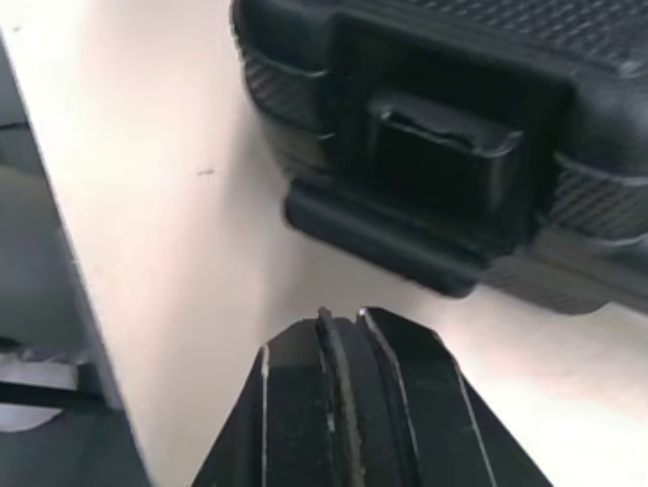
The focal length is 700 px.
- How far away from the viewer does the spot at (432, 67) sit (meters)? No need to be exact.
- Around 0.09 m.
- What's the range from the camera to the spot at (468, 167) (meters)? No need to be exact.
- That's 0.10 m.
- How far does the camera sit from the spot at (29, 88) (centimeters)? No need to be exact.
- Maybe 18 cm.
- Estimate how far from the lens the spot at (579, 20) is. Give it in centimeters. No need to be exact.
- It's about 9 cm away.
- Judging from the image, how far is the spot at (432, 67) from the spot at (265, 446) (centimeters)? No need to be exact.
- Close to 5 cm.
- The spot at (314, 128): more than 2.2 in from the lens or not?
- yep
